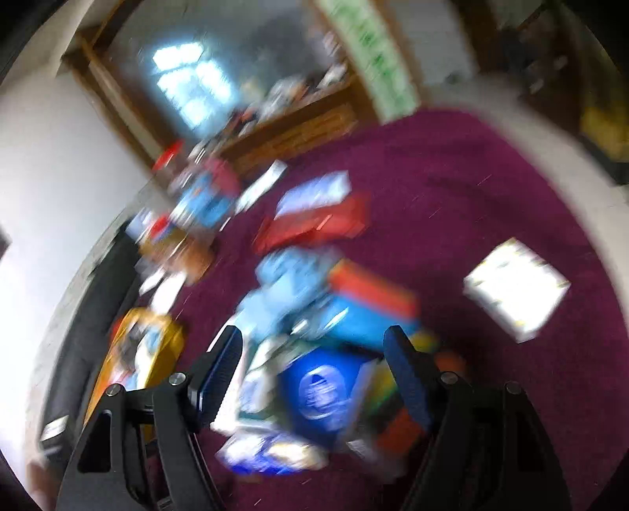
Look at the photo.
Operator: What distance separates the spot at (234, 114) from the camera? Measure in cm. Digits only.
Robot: 108.7
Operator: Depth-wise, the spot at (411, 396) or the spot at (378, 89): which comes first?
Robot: spot at (411, 396)
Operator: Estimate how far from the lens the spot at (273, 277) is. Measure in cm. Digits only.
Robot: 14.6
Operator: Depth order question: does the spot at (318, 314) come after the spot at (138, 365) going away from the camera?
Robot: No
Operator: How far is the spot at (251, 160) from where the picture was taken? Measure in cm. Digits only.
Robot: 119.9
